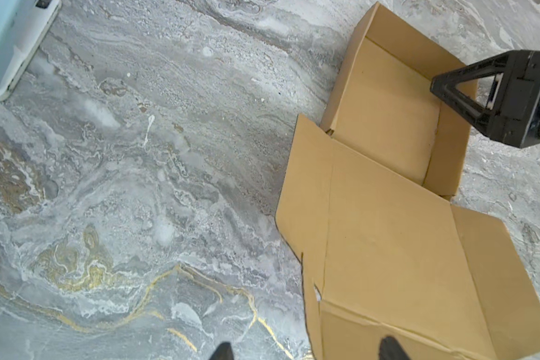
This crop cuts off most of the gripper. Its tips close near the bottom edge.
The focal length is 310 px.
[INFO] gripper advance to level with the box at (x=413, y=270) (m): 0.12
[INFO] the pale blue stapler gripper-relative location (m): 0.22 to the left, 0.09 up and 0.19 forward
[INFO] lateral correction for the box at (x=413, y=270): right
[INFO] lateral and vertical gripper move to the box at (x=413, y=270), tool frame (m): 0.08 to the right and 0.08 down
